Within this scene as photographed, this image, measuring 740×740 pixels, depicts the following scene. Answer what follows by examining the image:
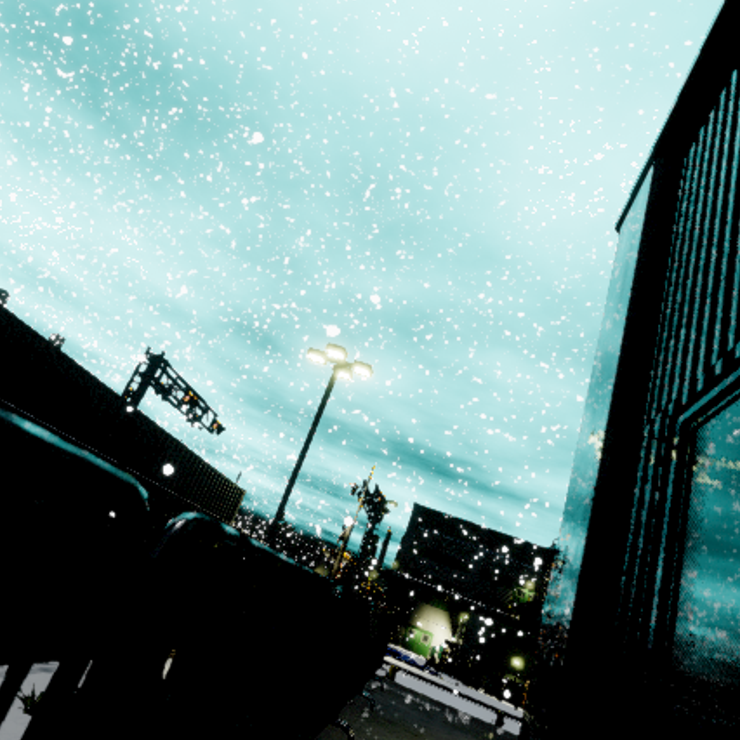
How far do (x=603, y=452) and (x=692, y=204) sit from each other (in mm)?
1909

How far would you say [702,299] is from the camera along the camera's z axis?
3.28 meters

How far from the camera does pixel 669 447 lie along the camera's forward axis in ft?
10.6

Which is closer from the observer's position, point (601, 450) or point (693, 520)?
point (693, 520)

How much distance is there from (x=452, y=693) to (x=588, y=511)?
34.4 metres

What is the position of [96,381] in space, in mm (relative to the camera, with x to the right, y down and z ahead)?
(-4616, 169, 9119)

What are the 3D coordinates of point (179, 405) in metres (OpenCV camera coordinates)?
(-9.99, 1.79, 28.58)

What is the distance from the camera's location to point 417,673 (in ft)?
114

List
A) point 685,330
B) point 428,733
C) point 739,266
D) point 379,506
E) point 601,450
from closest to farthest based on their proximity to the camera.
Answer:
1. point 739,266
2. point 685,330
3. point 601,450
4. point 428,733
5. point 379,506

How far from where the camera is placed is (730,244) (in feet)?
10.1

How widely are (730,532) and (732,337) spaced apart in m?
0.89

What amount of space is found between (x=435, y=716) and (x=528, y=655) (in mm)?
43996

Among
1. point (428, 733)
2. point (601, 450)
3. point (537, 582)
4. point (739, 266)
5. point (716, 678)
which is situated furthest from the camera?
point (537, 582)

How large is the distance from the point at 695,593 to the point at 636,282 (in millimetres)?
2333

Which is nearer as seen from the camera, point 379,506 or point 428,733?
point 428,733

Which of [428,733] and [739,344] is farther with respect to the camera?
[428,733]

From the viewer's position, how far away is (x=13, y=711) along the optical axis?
21.5ft

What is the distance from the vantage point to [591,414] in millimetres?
4437

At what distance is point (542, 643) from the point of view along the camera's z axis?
3944 mm

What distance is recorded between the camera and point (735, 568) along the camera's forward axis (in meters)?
2.40

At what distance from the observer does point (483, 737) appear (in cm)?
754

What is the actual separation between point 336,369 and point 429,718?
13.9 m

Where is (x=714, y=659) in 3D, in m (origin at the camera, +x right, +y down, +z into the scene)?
(1.38, 1.16, 2.37)
